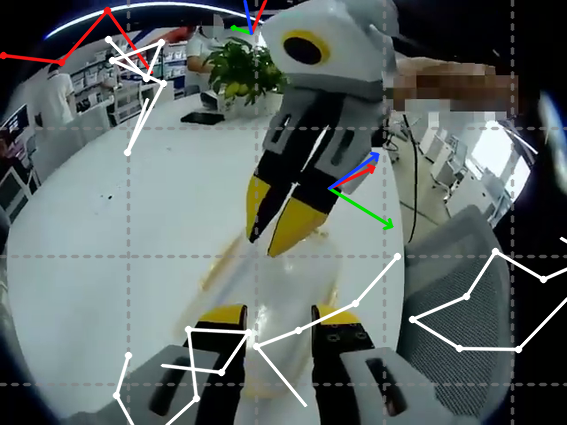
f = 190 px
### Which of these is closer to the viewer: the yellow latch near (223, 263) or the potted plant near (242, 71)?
The yellow latch.

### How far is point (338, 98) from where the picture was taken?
111 mm.

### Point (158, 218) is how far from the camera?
267 mm.

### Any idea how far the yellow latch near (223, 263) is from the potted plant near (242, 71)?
619 mm.

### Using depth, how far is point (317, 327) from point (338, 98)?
146 mm.

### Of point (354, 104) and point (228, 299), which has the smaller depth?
Point (354, 104).

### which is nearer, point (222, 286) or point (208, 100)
Point (222, 286).

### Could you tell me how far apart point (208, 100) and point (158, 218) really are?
641 mm.

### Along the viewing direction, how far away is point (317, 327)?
81 mm.

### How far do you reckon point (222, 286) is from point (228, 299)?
19 mm.

